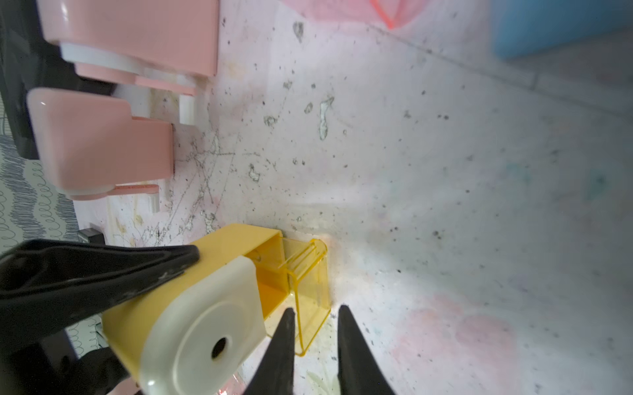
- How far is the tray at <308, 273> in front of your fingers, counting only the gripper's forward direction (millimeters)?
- 29 mm or so.
